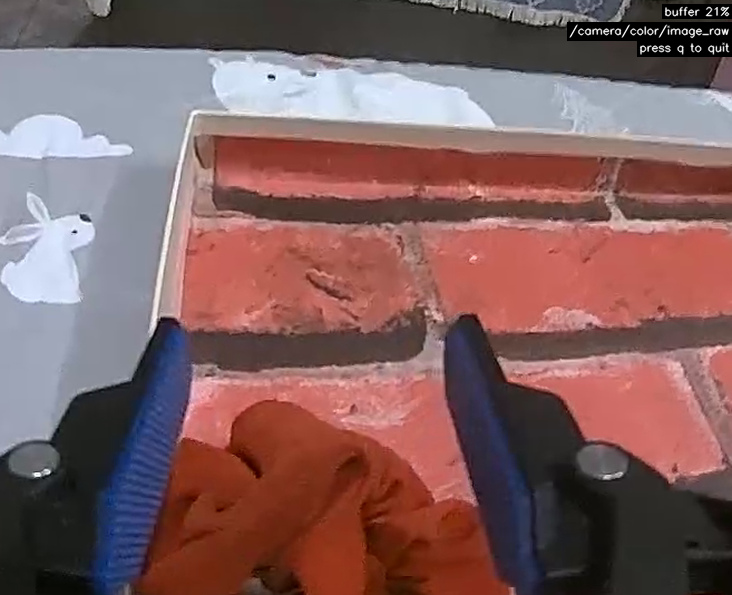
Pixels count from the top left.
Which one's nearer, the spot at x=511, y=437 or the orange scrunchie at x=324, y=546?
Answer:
The spot at x=511, y=437 is closer to the camera.
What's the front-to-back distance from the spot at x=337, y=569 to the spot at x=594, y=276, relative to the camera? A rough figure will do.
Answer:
158 millimetres behind.
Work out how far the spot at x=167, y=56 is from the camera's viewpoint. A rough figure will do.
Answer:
The camera is 377 millimetres from the spot at x=167, y=56.
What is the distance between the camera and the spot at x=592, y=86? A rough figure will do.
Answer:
Roughly 432 millimetres.
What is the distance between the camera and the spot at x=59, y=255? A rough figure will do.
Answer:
Maybe 258 millimetres.
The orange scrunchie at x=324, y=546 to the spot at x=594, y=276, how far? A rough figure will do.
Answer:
Just about 200 millimetres.
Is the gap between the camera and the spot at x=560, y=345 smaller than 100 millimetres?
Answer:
nope
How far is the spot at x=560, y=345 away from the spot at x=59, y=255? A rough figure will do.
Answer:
Roughly 203 millimetres.
